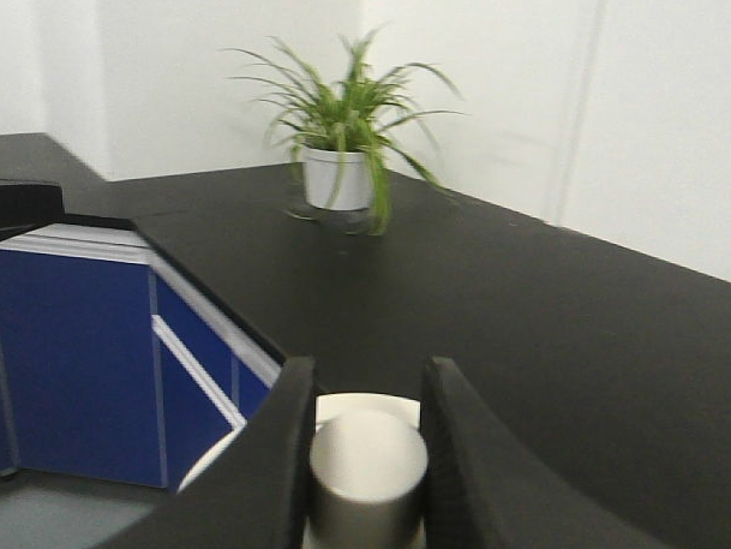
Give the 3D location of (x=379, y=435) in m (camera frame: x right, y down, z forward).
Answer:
(0.003, 0.030, 0.110)

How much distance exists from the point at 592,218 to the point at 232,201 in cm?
76.0

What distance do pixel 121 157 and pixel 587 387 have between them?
3.689ft

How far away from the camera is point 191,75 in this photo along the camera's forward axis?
1372 millimetres

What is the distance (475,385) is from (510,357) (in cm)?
8.4

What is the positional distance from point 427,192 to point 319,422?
4.394 feet

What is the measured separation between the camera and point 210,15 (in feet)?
4.441

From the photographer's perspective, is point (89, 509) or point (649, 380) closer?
point (649, 380)

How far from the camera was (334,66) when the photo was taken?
5.229 ft

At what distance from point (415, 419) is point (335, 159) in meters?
1.101

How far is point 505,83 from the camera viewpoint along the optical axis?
1289mm

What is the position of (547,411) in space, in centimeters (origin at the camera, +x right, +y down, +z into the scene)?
(19.7, 14.8, 63.6)

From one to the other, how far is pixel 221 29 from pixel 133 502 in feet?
3.810

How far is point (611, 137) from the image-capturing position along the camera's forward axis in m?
1.117

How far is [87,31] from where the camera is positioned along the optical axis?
1.262 m

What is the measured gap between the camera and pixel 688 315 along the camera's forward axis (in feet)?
2.871

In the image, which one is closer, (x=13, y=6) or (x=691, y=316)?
(x=691, y=316)

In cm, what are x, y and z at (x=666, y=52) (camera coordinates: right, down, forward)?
(52.2, -38.6, 100.2)

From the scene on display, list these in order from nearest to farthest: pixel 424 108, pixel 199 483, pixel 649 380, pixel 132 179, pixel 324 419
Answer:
pixel 199 483 → pixel 324 419 → pixel 649 380 → pixel 132 179 → pixel 424 108

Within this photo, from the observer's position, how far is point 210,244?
1043 millimetres

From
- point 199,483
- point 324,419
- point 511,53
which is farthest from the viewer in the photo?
point 511,53

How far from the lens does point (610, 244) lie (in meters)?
1.156

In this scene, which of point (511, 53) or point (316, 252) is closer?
point (316, 252)
